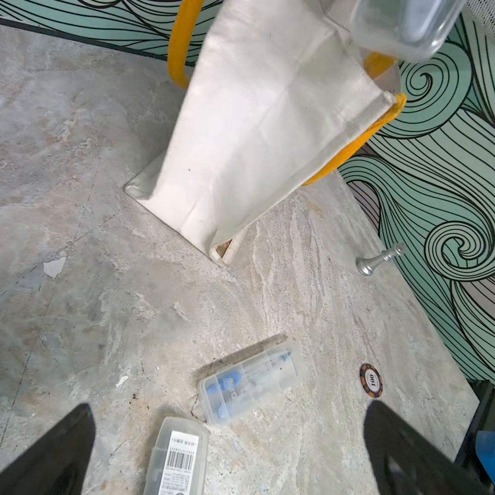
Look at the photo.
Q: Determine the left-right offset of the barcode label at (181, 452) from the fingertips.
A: 3.8 centimeters to the left
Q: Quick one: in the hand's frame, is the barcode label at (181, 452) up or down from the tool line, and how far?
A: 14.2 centimeters down
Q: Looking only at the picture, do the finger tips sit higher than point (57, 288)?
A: no
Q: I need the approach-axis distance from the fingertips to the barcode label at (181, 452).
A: 6.6 centimeters
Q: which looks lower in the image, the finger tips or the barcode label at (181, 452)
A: the barcode label at (181, 452)
